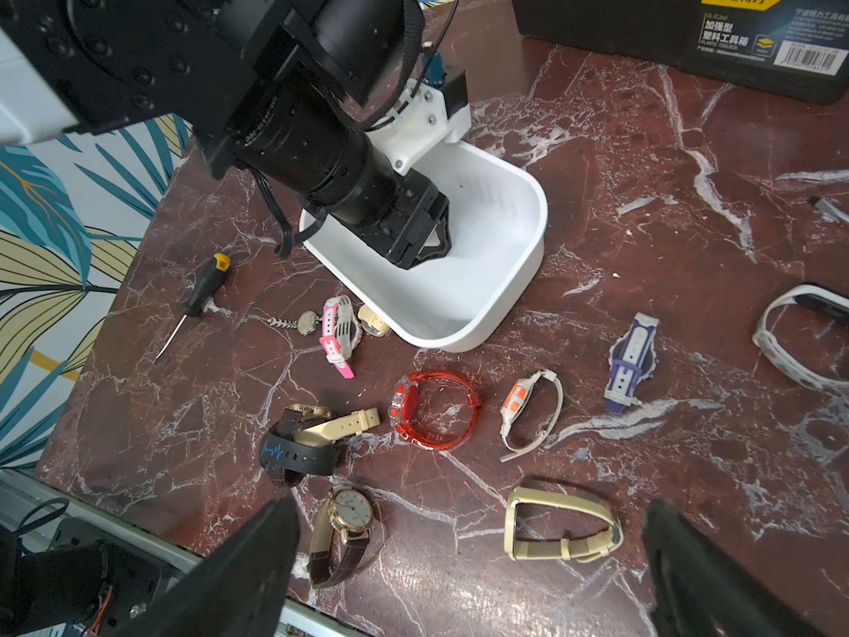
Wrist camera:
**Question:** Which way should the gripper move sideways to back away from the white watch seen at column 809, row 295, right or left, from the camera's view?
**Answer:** Left

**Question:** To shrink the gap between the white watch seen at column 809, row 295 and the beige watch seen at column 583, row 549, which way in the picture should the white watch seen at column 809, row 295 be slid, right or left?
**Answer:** Left

